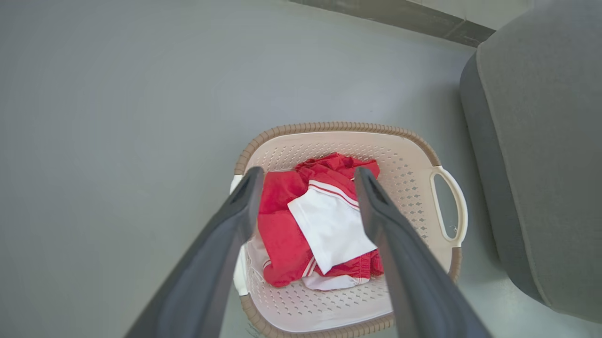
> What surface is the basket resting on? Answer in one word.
floor
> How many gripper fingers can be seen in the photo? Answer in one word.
two
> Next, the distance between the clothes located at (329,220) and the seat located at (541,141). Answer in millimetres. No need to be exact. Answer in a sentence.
The distance separating the clothes located at (329,220) and the seat located at (541,141) is roughly 372 millimeters.
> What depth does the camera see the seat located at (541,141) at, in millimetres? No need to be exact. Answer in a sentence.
The z-distance from the camera to the seat located at (541,141) is 352 millimeters.
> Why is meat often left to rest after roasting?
To keep it juicy
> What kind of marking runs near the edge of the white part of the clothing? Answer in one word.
stripes
